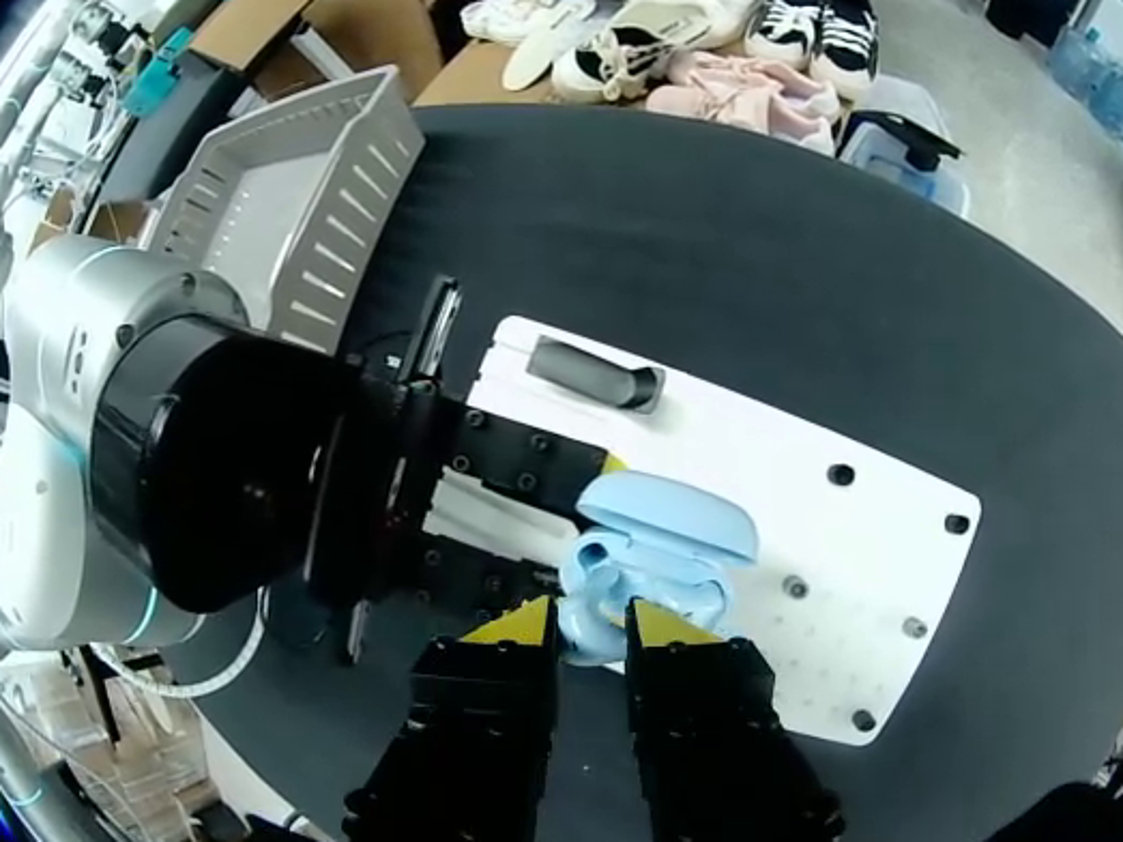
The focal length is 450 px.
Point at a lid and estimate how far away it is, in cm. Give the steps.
Position in the image: (673, 514)
Edge pixels: (586, 489), (757, 541)
Apparent size = sqrt((757 - 586)^2 + (541 - 489)^2) = 179 px
True size: about 4.5 cm
Distance = focal length * true size / apparent size = 450 * 4.5 / 179 = 11.3 cm
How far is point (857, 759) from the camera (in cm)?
18.9
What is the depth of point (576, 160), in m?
0.263
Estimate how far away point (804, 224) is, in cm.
22.8
